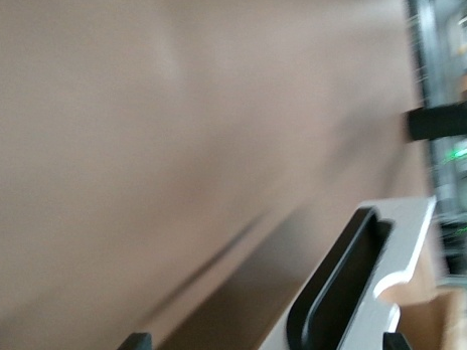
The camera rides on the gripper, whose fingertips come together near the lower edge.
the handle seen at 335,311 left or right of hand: Right
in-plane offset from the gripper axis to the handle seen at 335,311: Right by 4 cm / down by 3 cm
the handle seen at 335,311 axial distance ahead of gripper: 10 cm
